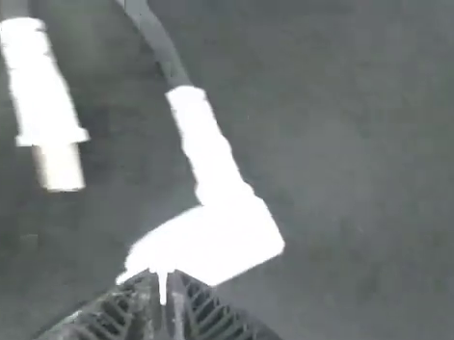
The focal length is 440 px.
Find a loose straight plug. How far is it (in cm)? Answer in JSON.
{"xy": [40, 96], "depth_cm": 14.5}
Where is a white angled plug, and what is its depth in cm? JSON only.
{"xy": [206, 239], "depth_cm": 14.8}
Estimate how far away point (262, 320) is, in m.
0.18
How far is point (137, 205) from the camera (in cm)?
16.3
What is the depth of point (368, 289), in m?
0.18
